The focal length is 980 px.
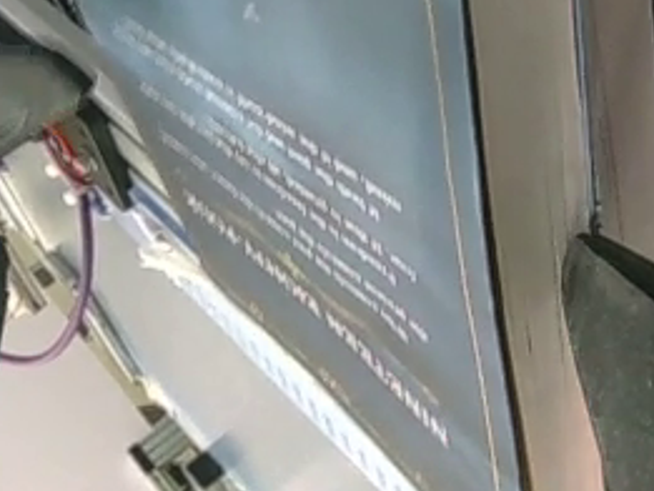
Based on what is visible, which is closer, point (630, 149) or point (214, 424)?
point (630, 149)

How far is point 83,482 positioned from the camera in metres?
2.531

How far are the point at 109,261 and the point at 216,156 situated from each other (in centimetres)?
49.9

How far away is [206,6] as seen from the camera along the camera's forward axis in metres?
0.165

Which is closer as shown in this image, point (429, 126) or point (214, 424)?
point (429, 126)

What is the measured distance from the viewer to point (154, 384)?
926 millimetres

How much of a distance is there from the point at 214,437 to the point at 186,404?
0.153ft

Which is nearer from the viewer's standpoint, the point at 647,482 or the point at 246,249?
the point at 647,482

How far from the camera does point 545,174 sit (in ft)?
0.431

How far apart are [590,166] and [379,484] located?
1.009 feet

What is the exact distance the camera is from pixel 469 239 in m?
0.138

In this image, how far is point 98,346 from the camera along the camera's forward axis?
9.111 feet

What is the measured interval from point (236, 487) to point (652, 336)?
31.53 inches

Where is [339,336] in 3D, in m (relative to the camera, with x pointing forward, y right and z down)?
(0.217, 0.002, 0.019)

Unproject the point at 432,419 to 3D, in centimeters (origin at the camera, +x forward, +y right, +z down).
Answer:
(19.6, 2.0, 3.3)

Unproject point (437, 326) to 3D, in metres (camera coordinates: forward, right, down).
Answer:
(0.166, 0.018, 0.013)

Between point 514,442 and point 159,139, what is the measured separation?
12.3 cm

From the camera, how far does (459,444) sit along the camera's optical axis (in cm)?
19.2

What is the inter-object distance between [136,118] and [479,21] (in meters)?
0.160

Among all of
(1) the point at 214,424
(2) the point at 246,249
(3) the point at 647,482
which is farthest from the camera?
(1) the point at 214,424

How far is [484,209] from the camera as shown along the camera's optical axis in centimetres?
13.0

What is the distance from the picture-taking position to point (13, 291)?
5.019 feet

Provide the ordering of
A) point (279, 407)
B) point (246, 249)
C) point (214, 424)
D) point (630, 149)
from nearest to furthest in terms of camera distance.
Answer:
point (630, 149) → point (246, 249) → point (279, 407) → point (214, 424)
